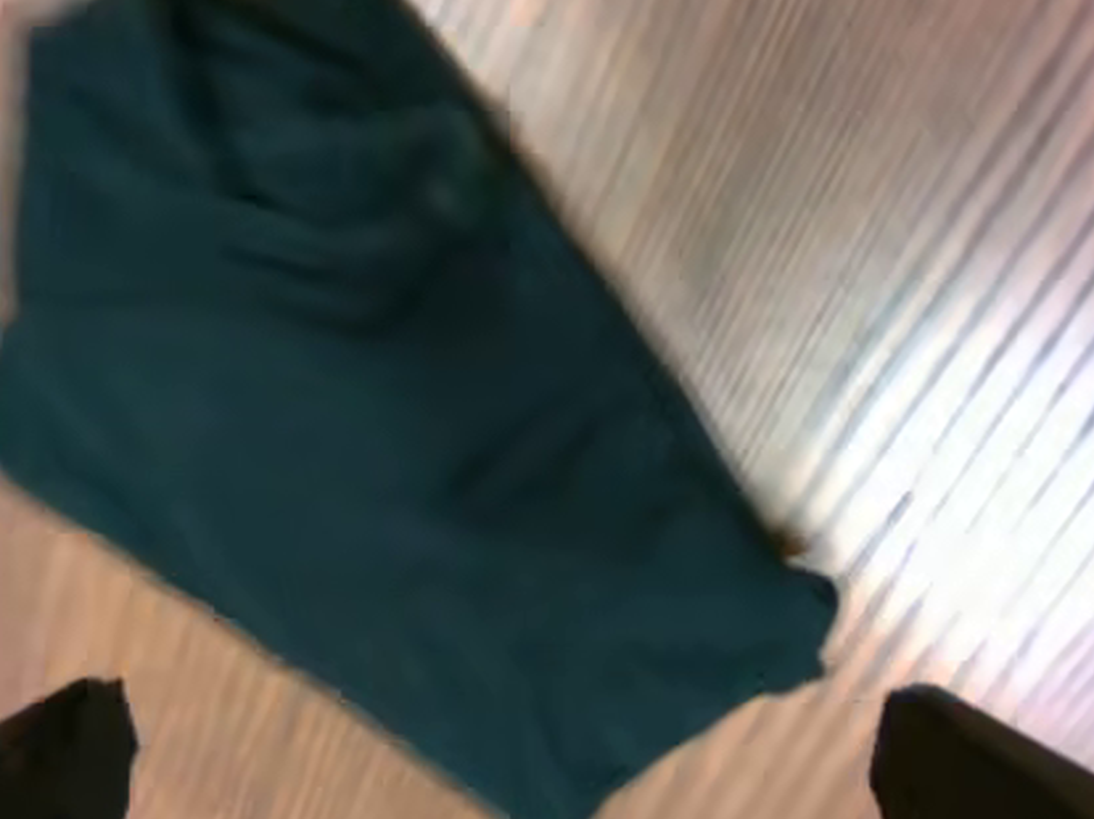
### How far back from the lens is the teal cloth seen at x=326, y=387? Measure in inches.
8.2 in

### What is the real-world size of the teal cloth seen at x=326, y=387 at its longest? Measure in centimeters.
24.4 cm

